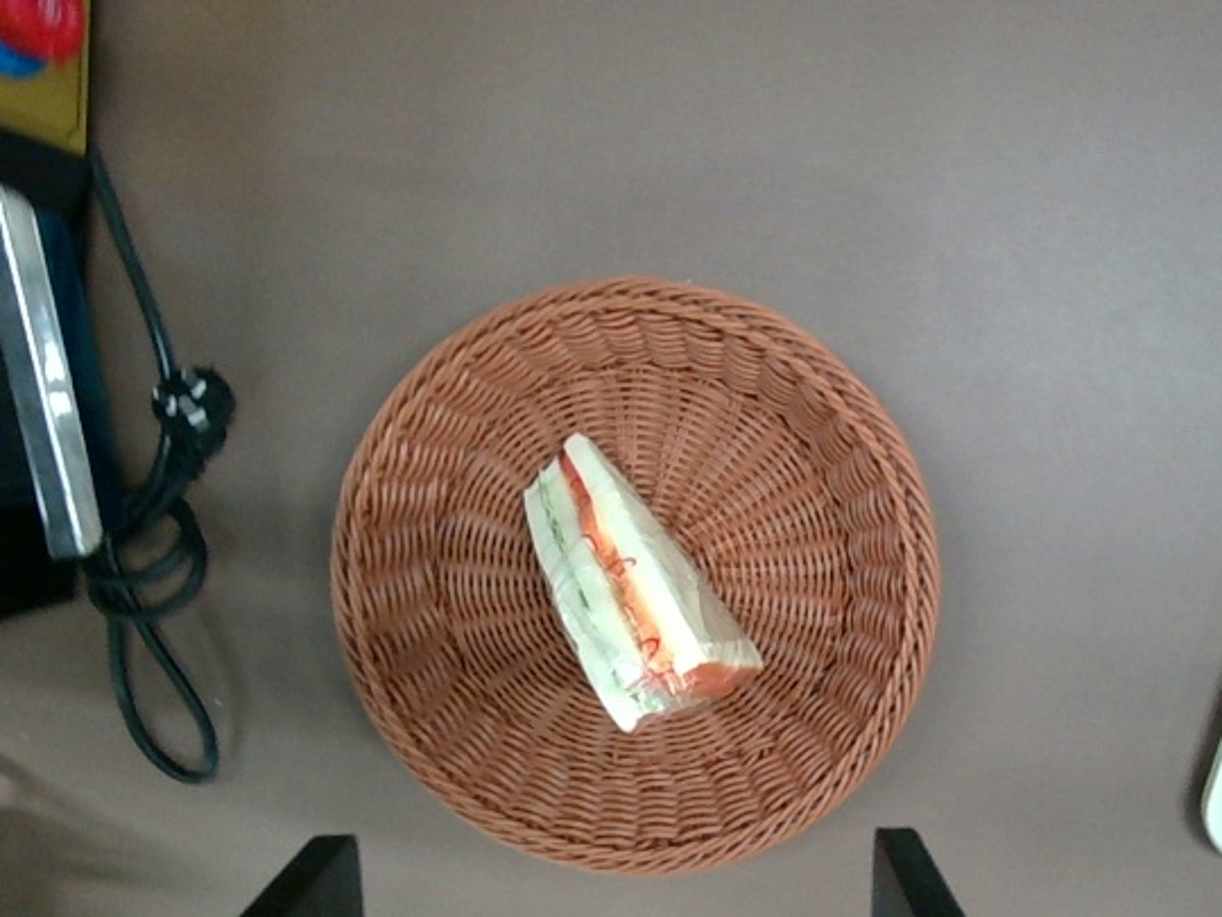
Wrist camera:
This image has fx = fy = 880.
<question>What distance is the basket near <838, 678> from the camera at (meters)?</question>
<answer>About 0.459 m.</answer>
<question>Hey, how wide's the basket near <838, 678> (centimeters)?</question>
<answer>About 29.0 cm.</answer>
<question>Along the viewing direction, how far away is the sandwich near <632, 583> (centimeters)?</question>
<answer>About 37.6 cm.</answer>
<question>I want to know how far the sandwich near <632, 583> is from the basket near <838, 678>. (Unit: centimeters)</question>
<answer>About 13.9 cm.</answer>
